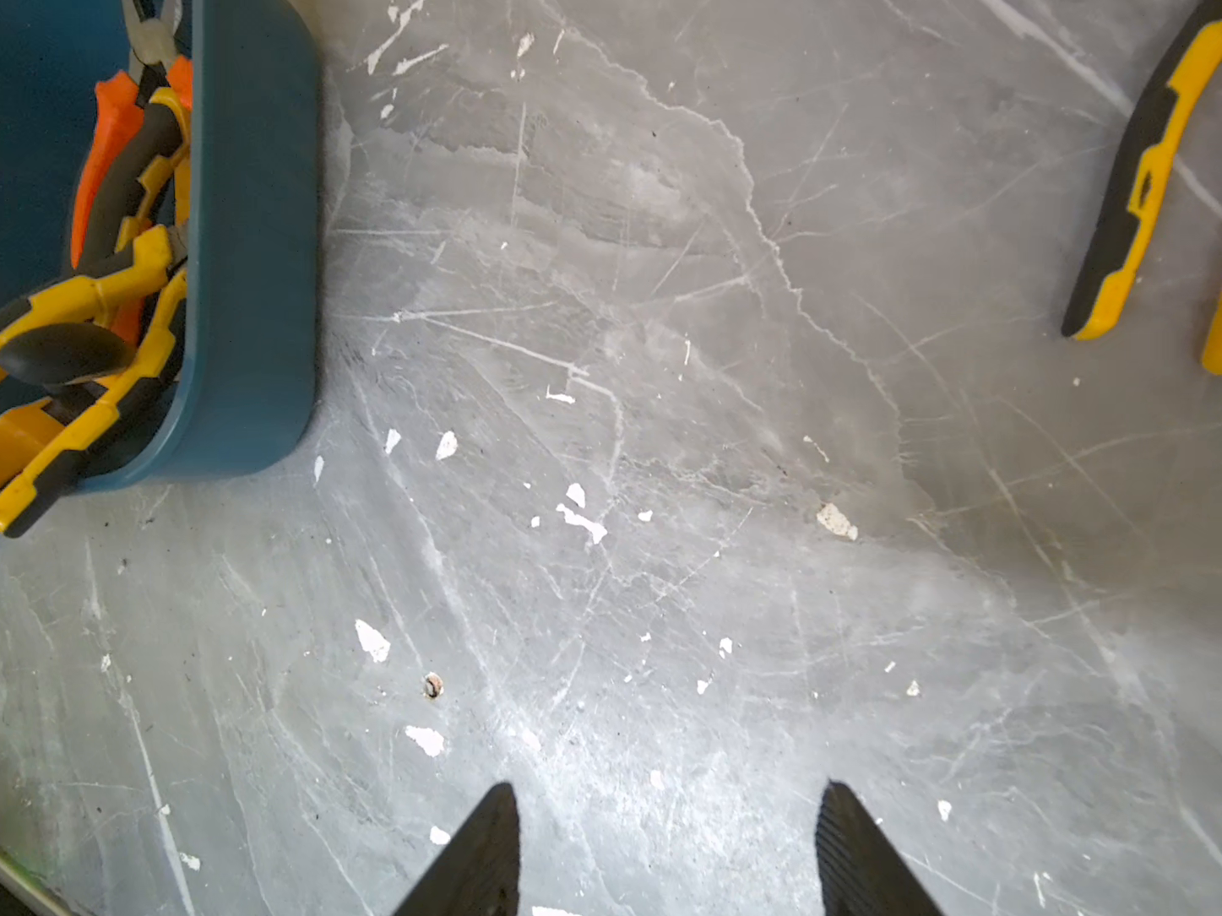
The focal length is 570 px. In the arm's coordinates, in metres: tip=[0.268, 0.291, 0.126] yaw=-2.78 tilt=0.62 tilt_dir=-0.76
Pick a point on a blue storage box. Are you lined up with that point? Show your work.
Blue storage box: pixel (40, 39)
Spot straight below the gripper: (755, 670)
Offset right in the image ≈ -0.333 m
Offset up in the image ≈ 0.268 m
Image right, in the arm's axes = (cos(yaw), sin(yaw)) = (cos(-2.78), sin(-2.78)) = (-0.935, -0.354)
Image up, in the arm's axes = (-sin(yaw), cos(yaw)) = (0.354, -0.935)
Move = offset right × image right + offset up × image up = -0.333 × (-0.935, -0.354) + 0.268 × (0.354, -0.935) = (0.406, -0.133) m
Goal = tip + move = (0.268, 0.291) + (0.406, -0.133) = (0.674, 0.158) m
Length of the move = √(0.406² + (-0.133)²) = 0.427 m
Lined up (within 0.02 m)? 0.427 ≥ 0.02, so no
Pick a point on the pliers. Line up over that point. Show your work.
Pliers: pixel (1132, 219)
Spot straight below the gripper: (755, 670)
Offset right in the image ≈ 0.115 m
Offset up in the image ≈ 0.133 m
Image right, in the arm's axes = (cos(yaw), sin(yaw)) = (cos(-2.78), sin(-2.78)) = (-0.935, -0.354)
Image up, in the arm's axes = (-sin(yaw), cos(yaw)) = (0.354, -0.935)
Move = offset right × image right + offset up × image up = 0.115 × (-0.935, -0.354) + 0.133 × (0.354, -0.935) = (-0.060, -0.165) m
Goal = tip + move = (0.268, 0.291) + (-0.060, -0.165) = (0.208, 0.126) m
Length of the move = √((-0.060)² + (-0.165)²) = 0.176 m
Already lined up (within 0.02 m)? 0.176 ≥ 0.02, so no
